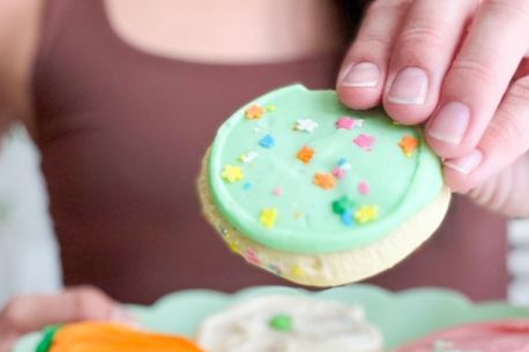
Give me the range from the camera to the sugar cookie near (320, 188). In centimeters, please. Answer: Estimated at 45.0 cm.
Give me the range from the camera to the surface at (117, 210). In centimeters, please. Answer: Estimated at 71.5 cm.
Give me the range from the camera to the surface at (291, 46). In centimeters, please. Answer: Estimated at 73.1 cm.
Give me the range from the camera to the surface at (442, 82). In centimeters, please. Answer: Estimated at 45.3 cm.
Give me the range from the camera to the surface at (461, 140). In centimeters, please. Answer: Estimated at 44.2 cm.
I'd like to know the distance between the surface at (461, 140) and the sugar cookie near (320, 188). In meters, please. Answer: I'd say 0.043 m.
